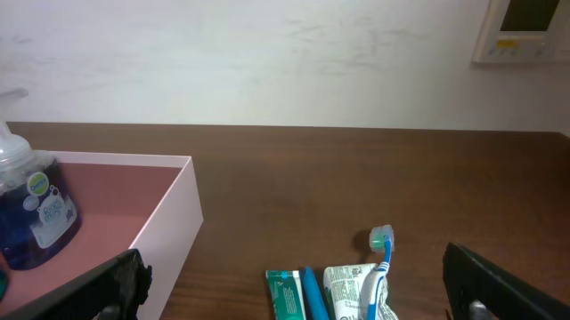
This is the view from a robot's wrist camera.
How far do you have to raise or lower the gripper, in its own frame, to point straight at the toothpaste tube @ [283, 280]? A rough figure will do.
down 15 centimetres
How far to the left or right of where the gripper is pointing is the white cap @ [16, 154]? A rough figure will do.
left 25 centimetres
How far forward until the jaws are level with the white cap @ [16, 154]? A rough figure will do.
17 centimetres
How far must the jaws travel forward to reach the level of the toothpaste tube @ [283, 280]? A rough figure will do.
13 centimetres
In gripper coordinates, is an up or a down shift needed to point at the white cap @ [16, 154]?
down
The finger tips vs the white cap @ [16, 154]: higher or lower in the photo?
lower
